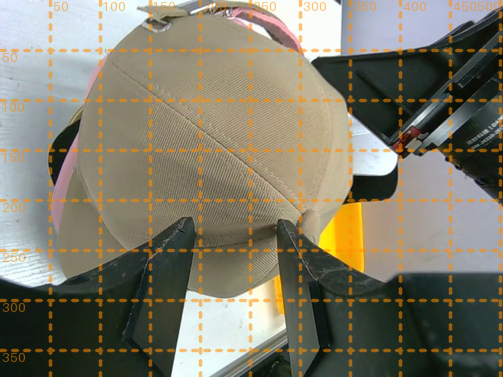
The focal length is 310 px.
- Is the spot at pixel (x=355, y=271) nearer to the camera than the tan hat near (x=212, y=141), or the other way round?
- The spot at pixel (x=355, y=271).
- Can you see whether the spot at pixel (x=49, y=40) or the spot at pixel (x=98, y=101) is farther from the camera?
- The spot at pixel (x=49, y=40).
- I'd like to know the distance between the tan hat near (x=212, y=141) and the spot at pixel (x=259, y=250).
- Approx. 6.0cm.
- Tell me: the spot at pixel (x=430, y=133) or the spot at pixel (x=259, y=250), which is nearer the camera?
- The spot at pixel (x=259, y=250).
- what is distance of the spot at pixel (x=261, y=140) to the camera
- Approx. 15.0cm.
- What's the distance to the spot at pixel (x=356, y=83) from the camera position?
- Approx. 21.5cm.
